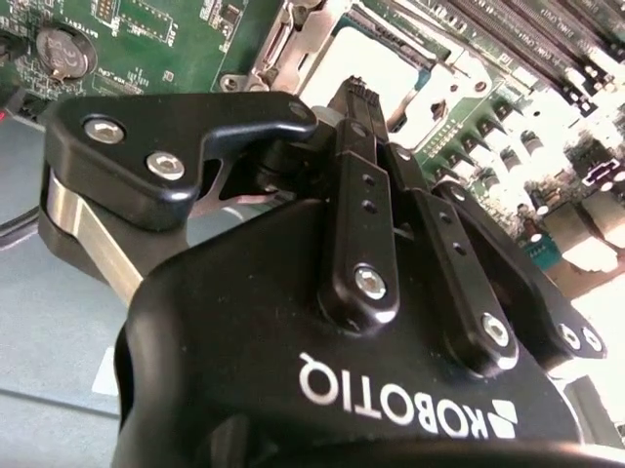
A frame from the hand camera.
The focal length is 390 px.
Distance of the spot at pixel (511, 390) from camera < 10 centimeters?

Yes

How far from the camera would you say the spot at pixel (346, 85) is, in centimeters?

About 14.0 centimeters from the camera.

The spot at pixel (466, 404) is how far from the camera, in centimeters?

It's about 6.0 centimeters away.

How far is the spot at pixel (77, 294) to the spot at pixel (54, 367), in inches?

Looks like 1.1 inches.

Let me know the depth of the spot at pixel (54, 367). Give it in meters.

Around 0.129 meters.

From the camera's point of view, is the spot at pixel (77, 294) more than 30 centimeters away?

No

